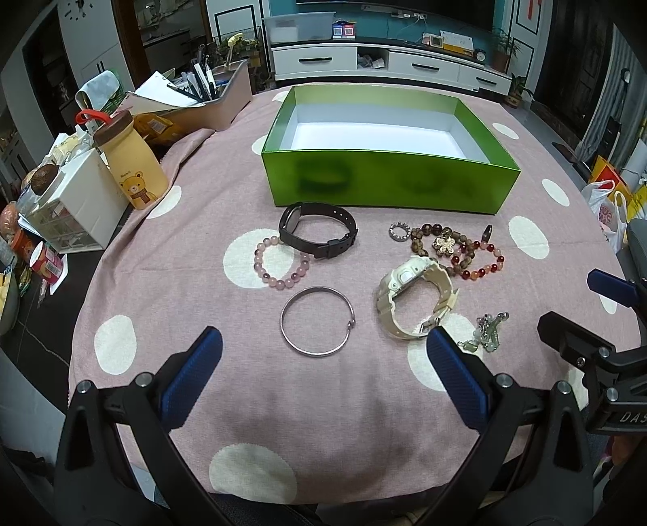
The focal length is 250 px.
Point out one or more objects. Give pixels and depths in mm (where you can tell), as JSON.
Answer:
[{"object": "yellow bear bottle", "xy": [132, 161], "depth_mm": 237}, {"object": "open green box", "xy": [387, 189], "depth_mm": 243}, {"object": "black watch", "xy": [318, 234], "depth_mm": 249}, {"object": "cream watch", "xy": [414, 302], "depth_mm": 204}, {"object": "silver bangle", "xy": [318, 321]}, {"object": "pen tray", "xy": [210, 106], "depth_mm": 345}]

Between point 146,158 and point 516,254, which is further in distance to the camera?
point 146,158

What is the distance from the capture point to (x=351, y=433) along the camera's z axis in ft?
0.489

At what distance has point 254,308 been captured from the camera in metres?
0.208

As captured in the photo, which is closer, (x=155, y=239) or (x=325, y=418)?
(x=325, y=418)

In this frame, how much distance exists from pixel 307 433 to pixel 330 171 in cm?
22.6

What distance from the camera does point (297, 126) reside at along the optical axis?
37.0 cm

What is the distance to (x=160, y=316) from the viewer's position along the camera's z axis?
0.664 ft

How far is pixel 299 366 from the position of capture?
18.0cm

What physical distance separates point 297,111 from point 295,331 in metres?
0.340

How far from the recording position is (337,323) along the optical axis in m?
0.199

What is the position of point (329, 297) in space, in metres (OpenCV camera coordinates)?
(0.005, 0.035, 0.212)

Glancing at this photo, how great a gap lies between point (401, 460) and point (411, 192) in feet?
0.812

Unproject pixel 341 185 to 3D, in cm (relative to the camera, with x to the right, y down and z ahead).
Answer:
(1.8, -7.1, 24.2)

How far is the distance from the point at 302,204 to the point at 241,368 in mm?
160

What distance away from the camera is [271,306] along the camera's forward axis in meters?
0.208

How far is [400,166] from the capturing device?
216 mm
